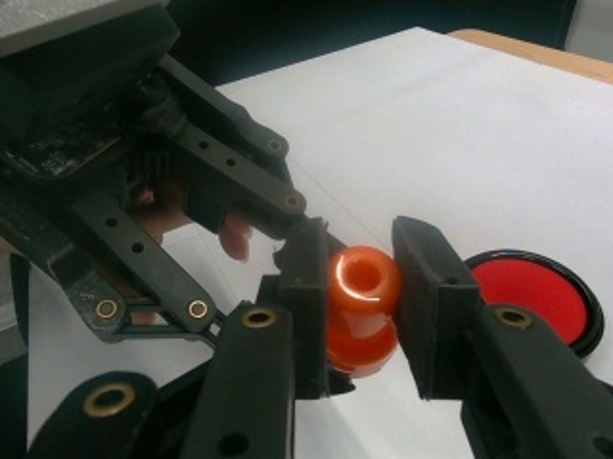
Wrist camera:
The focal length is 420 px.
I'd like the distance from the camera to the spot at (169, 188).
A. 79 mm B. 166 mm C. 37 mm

B.

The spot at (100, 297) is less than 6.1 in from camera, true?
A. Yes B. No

A.

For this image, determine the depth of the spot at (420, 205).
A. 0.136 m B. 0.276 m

B.

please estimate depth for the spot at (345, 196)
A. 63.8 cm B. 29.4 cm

B.

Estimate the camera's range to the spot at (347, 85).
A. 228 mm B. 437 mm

B.

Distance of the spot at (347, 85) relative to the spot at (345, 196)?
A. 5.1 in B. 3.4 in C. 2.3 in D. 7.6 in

D.

